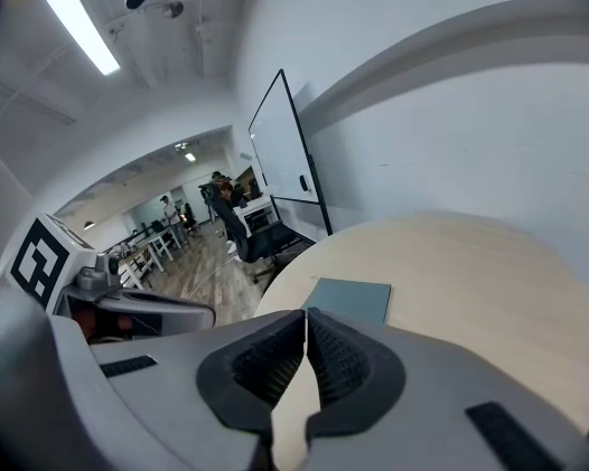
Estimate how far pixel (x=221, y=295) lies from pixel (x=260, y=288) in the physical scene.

My estimate is 56 centimeters.

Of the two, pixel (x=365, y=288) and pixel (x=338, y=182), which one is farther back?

My answer is pixel (x=338, y=182).

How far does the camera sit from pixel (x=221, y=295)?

Approximately 207 centimeters.

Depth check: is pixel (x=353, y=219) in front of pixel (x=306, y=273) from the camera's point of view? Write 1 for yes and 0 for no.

0

